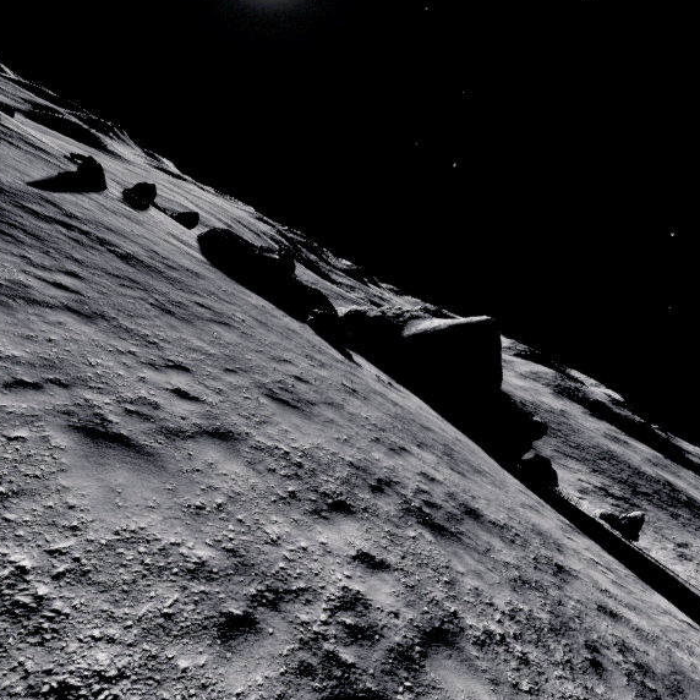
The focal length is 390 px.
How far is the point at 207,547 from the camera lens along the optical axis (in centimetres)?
428

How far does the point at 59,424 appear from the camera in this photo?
15.6ft

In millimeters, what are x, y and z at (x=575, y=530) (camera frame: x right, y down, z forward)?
(7455, 5991, 13379)

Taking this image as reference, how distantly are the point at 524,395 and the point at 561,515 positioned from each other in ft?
218

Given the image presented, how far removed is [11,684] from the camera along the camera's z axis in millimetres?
2531

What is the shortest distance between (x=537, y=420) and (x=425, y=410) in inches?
1035

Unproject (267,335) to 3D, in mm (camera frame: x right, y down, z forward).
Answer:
(-2761, -457, 12880)

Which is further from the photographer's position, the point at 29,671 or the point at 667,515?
the point at 667,515

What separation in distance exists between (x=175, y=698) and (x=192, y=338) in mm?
7494

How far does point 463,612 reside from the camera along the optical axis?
5622 millimetres

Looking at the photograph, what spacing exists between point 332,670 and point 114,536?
2482 millimetres

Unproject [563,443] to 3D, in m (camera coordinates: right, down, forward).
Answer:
(29.98, 13.23, 56.65)

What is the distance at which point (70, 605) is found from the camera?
3107mm

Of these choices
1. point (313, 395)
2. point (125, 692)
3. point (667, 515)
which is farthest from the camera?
point (667, 515)

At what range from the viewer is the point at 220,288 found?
50.4 ft

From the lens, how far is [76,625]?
301cm

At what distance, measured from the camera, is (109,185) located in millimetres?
23654

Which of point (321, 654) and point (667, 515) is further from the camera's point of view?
point (667, 515)

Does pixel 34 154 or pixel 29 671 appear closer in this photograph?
pixel 29 671

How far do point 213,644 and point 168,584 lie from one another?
69cm

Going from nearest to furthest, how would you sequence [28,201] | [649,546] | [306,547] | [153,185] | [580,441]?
[306,547] → [28,201] → [153,185] → [649,546] → [580,441]

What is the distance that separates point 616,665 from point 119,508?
7.84m

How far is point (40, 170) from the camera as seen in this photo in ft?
55.4
